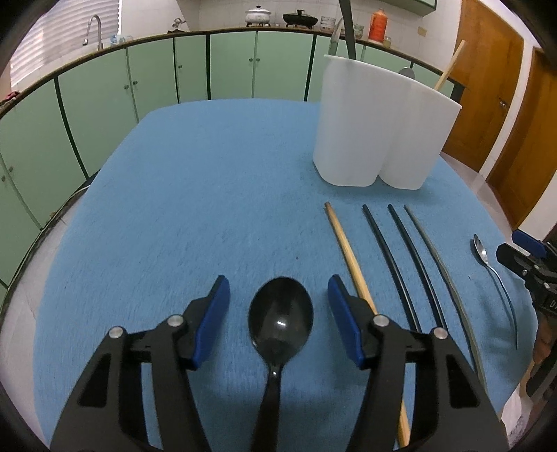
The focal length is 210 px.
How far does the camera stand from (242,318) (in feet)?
0.38

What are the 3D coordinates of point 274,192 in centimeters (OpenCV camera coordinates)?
(-0.5, -3.2, 18.7)

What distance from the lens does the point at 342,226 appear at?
0.553 feet

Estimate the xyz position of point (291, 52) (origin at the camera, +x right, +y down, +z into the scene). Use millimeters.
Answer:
(87, -1337, 1214)

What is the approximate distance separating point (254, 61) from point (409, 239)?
1.83 meters

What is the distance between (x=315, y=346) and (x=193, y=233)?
0.374 ft

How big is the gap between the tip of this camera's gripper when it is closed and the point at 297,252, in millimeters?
28

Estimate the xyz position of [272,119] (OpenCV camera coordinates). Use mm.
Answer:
(-12, -169, 300)

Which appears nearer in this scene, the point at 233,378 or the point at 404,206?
the point at 233,378

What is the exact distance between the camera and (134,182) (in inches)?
7.26

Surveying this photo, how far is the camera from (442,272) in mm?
144

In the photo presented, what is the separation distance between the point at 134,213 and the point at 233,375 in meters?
0.15

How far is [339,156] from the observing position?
0.597ft

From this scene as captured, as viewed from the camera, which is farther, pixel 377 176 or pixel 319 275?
pixel 377 176

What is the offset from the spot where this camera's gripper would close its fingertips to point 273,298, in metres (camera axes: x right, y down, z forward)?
(-0.003, 0.001, -0.024)

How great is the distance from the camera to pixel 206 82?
5.115 feet

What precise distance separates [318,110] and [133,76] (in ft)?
4.24

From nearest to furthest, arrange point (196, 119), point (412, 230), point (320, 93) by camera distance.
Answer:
point (412, 230) → point (196, 119) → point (320, 93)

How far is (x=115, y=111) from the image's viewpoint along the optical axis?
0.84 m

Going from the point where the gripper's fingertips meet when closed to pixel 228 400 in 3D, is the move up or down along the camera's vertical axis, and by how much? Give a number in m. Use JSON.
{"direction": "down", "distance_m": 0.055}

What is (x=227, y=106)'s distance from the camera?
33.1 centimetres

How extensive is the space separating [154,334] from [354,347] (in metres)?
0.07

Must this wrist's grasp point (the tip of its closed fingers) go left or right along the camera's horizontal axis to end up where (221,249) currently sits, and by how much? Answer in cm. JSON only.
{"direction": "left", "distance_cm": 4.0}

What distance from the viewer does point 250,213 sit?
6.64 inches

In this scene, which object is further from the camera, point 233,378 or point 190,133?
point 190,133

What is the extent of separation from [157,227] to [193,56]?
6.143 ft

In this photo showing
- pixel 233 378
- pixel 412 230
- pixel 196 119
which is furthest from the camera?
pixel 196 119
